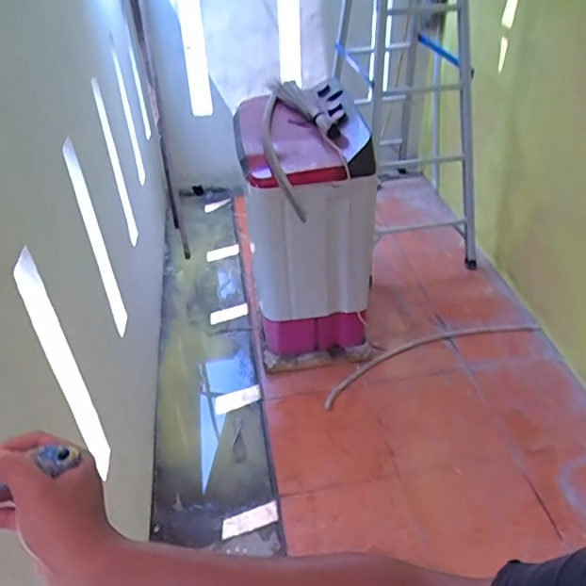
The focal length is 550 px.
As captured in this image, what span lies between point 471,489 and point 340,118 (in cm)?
123.3

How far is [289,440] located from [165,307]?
0.84m

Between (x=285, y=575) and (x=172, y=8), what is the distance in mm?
2433

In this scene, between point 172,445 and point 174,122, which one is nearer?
point 172,445

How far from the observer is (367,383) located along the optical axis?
6.390 ft

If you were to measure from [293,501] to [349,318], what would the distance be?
2.039 feet

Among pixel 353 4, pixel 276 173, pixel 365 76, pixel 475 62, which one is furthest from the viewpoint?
pixel 365 76

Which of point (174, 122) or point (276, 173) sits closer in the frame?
point (276, 173)

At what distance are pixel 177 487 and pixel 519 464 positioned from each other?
3.828 ft

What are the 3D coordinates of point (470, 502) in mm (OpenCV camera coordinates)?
(558, 659, 1721)

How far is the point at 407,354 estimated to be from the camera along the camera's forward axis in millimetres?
2028

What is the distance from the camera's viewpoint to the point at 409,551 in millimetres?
1646

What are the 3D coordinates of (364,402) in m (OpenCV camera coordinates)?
(0.247, 0.380, 1.898)

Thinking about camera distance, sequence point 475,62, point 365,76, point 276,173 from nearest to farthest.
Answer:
point 276,173 → point 475,62 → point 365,76

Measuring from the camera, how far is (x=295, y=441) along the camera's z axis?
1784 millimetres

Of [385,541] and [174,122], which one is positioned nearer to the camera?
[385,541]

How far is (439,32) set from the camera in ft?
6.60

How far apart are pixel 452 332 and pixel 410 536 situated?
794 millimetres

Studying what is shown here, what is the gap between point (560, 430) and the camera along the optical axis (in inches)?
70.97

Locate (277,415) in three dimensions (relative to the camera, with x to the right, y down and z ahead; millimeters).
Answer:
(-53, 413, 1853)

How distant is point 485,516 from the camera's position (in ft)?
5.56

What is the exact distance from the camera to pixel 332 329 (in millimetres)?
1924

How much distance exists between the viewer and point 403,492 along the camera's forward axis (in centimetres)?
172.4
